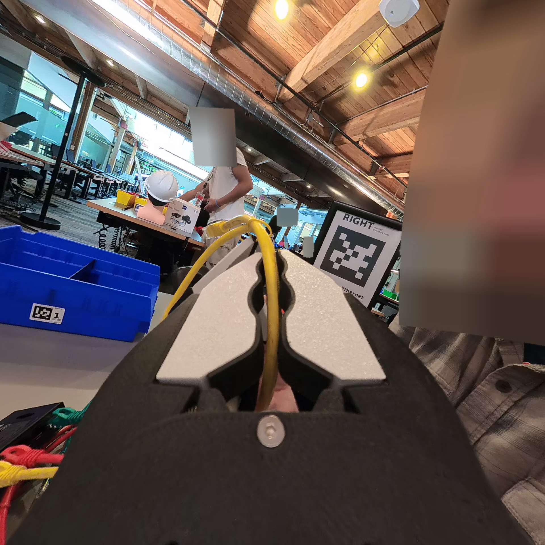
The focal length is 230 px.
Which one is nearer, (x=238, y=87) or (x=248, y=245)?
(x=248, y=245)

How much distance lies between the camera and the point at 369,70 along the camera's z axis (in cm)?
288.0

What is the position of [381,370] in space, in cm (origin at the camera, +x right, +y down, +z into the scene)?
(3.1, 2.8, 6.5)

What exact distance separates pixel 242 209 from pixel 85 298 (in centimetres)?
174.7

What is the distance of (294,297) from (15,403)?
1.231ft

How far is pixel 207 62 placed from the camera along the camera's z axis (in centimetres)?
303.2

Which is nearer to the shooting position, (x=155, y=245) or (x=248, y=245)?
(x=248, y=245)

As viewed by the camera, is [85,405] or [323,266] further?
[323,266]

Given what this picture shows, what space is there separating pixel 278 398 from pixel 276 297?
13.9 cm

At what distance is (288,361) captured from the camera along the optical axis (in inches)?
2.76

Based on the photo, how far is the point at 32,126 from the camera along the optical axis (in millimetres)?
4886

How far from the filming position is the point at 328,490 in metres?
0.041

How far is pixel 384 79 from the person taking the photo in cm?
295.6

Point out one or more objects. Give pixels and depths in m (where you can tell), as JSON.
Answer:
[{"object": "black switch", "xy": [20, 418], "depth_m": 0.219}, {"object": "plaid shirt", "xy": [486, 413], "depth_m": 0.259}, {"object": "white table", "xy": [44, 362], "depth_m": 0.324}, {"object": "blue divided bin", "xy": [88, 297], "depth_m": 0.380}, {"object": "yellow ethernet cord", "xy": [272, 309]}, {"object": "white hard hat", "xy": [161, 185], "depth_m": 1.540}]

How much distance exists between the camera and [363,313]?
84 mm

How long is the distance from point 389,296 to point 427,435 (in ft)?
14.202

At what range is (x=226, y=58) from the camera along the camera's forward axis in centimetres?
342.4

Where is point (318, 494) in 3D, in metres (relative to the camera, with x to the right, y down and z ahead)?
(0.008, 0.040, 0.041)
